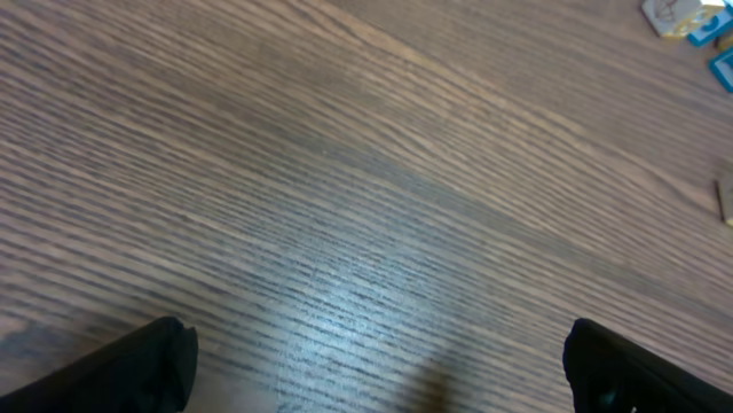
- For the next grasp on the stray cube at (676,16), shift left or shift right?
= right
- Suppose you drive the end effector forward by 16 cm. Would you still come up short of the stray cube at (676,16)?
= yes
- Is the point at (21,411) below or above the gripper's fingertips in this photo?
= below
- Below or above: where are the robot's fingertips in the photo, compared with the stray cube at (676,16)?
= below
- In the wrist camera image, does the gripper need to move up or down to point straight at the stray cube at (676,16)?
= up
